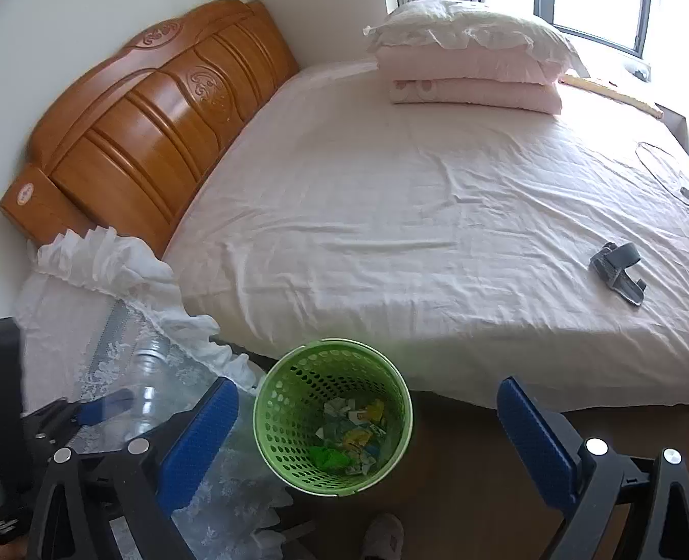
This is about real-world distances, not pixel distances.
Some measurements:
distance the spot at [619, 388] and the spot at [310, 287]
Tell me briefly.
Approximately 712 millimeters.
Distance, the bin at [333, 416] to the bed at [444, 242]? Tell me briefly.
449 millimeters
How far does the camera sit from the bin at [333, 416]? Tell me briefly.
About 660 millimeters from the camera.
